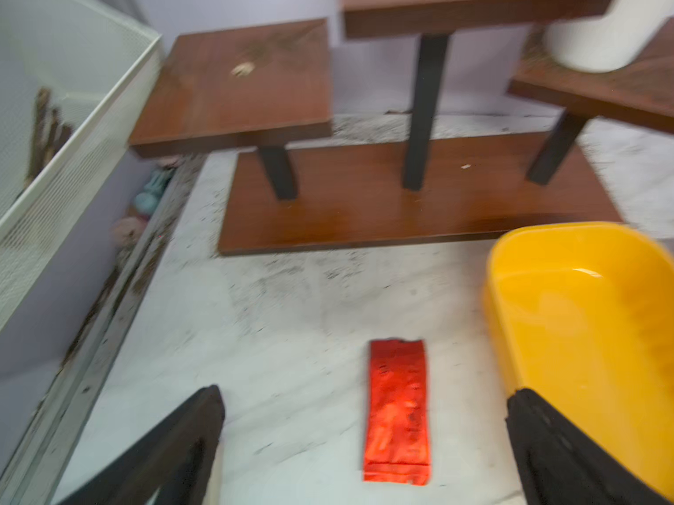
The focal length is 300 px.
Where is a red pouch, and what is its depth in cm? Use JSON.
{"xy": [396, 410], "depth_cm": 25.2}
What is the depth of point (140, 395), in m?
0.276
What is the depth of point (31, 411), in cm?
30.0
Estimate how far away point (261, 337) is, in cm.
30.0
